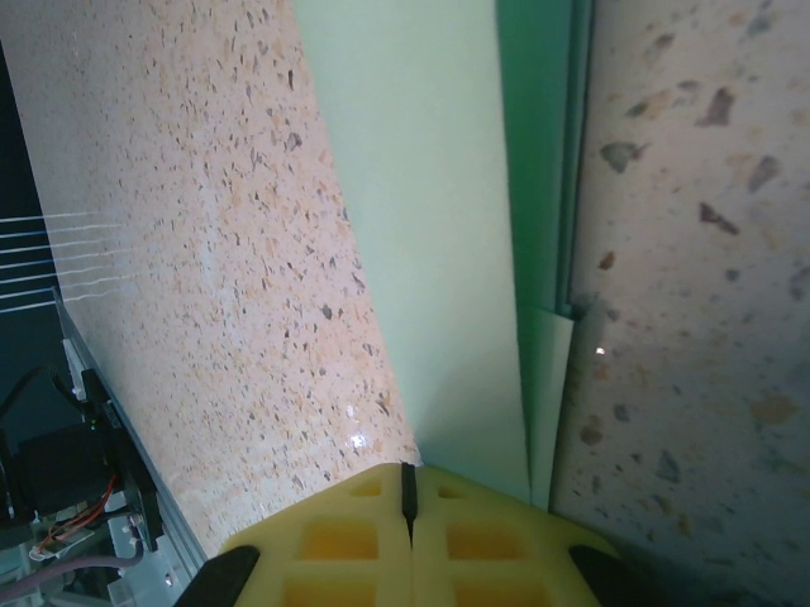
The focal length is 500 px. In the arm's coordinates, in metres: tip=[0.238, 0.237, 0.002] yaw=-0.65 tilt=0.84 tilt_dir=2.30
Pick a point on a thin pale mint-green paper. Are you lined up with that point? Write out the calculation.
Thin pale mint-green paper: pixel (406, 72)
Where the gripper would land if it went straight down: (427, 484)
Error right in the image ≈ 0.001 m
Error up in the image ≈ 0.072 m
Image right, in the arm's axes = (cos(yaw), sin(yaw)) = (cos(-0.65), sin(-0.65)) = (0.796, -0.605)
Image up, in the arm's axes = (-sin(yaw), cos(yaw)) = (0.605, 0.796)
Move = error right * image right + error up * image up = 0.001 * (0.796, -0.605) + 0.072 * (0.605, 0.796) = (0.044, 0.057) m
Target = tip + move = (0.238, 0.237) + (0.044, 0.057) = (0.282, 0.294) m
Length of the move = sqrt(0.044^2 + 0.057^2) = 0.072 m
Lined up (within 0.02 m)? 0.072 >= 0.02, so no
